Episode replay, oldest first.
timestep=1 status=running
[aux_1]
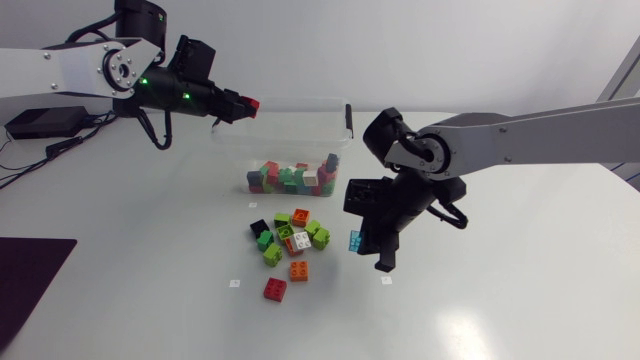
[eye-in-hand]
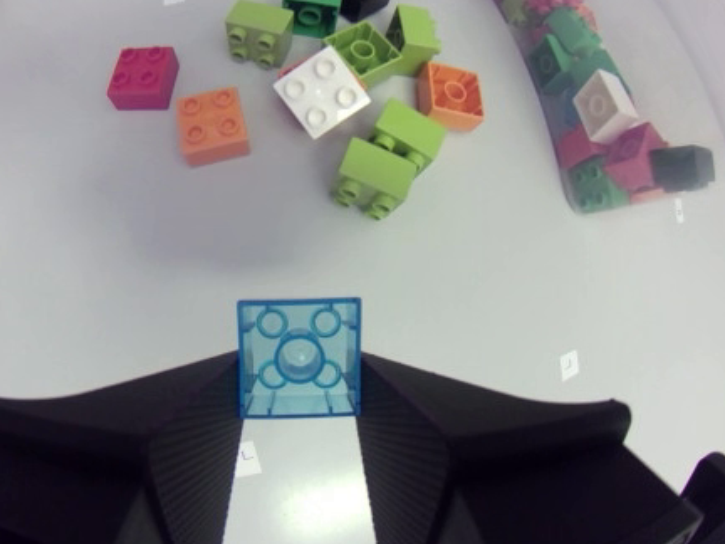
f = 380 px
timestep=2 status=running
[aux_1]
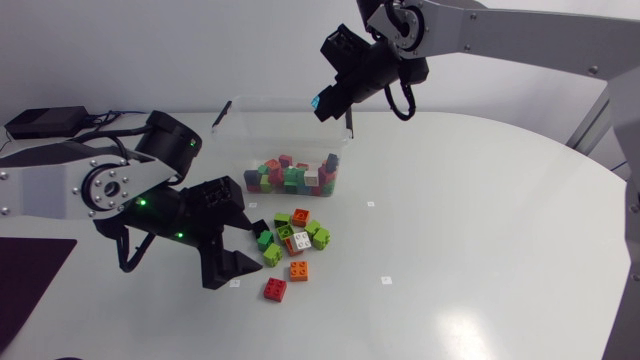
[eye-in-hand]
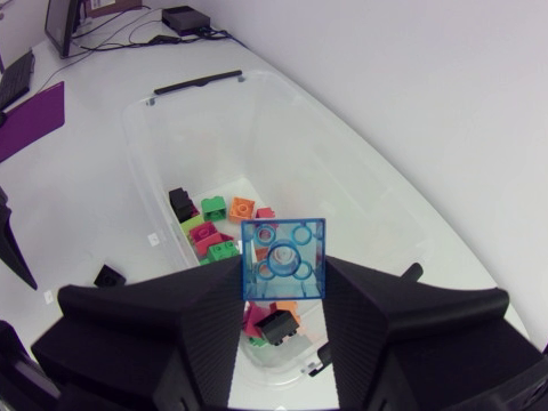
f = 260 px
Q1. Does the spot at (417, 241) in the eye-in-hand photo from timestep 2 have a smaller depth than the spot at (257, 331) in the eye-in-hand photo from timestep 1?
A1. no

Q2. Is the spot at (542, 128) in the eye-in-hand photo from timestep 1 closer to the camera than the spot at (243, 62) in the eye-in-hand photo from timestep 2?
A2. yes

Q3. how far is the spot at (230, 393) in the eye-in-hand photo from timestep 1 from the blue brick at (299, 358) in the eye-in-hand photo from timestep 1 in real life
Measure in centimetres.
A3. 2.1

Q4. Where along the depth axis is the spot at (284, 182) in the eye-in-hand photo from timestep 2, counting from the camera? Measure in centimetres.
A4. 33.5

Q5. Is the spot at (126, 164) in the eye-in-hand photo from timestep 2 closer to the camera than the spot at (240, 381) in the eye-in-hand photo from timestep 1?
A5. no

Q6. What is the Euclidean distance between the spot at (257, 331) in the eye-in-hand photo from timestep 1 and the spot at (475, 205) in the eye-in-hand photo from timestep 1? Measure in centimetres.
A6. 14.8

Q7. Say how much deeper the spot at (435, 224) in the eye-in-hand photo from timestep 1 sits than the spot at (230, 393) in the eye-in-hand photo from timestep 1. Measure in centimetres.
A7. 10.6

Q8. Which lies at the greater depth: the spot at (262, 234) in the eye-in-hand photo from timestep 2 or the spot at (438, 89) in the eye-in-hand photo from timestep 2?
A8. spot at (438, 89) in the eye-in-hand photo from timestep 2

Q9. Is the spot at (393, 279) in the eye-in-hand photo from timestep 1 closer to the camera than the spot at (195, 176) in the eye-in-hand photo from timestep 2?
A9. yes

